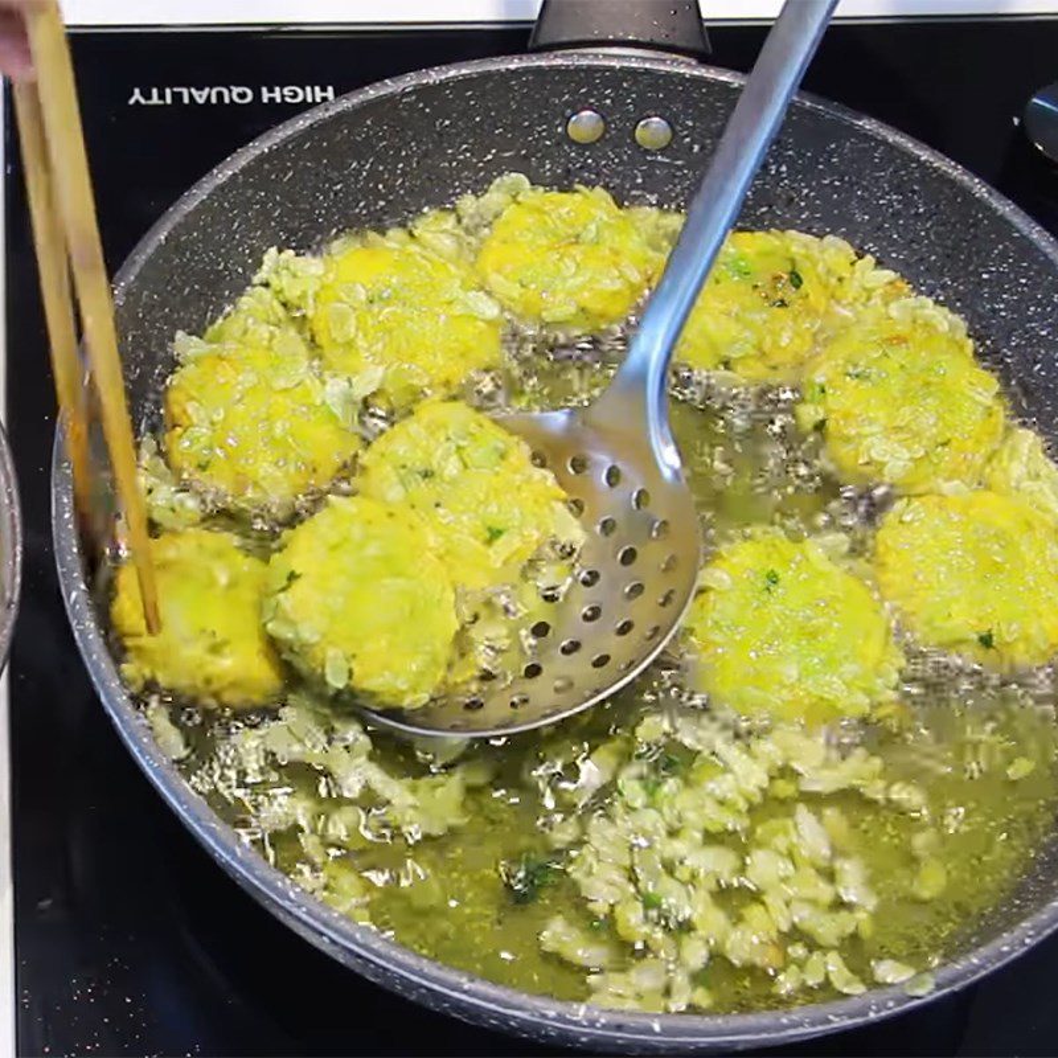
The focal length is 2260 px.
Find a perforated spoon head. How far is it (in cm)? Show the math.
Location: (602, 585)
Opposite edges: (512, 733), (644, 426)
Span in the image = sqrt((644 - 512)^2 + (733 - 426)^2) = 334 px
Actual span: about 11.0 cm
Distance = focal length * actual span / span in the image = 2260 * 11.0 / 334 = 74.4 cm
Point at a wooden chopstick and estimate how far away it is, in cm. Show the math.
Location: (53, 288)
Opposite edges: (25, 82), (85, 519)
Span in the image = sqrt((85 - 25)^2 + (519 - 82)^2) = 441 px
Actual span: about 11.7 cm
Distance = focal length * actual span / span in the image = 2260 * 11.7 / 441 = 60.0 cm
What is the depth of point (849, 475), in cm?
79.1
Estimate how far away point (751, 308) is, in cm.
80.3
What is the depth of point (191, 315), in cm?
79.5
